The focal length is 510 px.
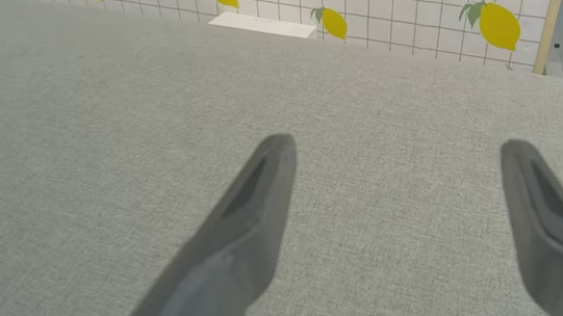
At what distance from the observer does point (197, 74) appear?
46.7cm

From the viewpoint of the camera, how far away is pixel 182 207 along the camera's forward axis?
338mm

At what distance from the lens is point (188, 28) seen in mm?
571

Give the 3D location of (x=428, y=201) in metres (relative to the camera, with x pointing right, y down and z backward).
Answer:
(0.094, 0.028, -0.322)

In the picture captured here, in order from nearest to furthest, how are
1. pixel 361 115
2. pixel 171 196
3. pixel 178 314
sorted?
pixel 178 314
pixel 171 196
pixel 361 115

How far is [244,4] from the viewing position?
3.563 feet

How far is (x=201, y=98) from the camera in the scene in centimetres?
43.2

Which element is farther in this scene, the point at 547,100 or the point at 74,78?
the point at 74,78

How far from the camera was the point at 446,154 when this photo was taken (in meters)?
0.356

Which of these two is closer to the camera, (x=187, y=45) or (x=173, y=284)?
(x=173, y=284)

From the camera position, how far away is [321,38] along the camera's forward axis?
3.452 feet

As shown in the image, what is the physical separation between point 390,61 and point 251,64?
0.434 ft

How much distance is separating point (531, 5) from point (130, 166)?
0.768 metres

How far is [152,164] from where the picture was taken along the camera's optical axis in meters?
0.369

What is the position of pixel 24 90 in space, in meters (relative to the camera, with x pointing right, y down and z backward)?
(-0.204, -0.056, -0.457)

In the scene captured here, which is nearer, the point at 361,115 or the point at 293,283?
the point at 293,283

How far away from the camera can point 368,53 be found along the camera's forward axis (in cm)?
50.5

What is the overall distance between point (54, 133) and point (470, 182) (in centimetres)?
29.7

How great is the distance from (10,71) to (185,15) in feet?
2.346

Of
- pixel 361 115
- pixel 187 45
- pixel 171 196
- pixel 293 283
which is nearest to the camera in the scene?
pixel 293 283

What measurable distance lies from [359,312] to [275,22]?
87.3 centimetres

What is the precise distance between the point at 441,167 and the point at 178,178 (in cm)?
17.6

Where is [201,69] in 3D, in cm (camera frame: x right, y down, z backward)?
(-6.9, -8.0, -47.4)
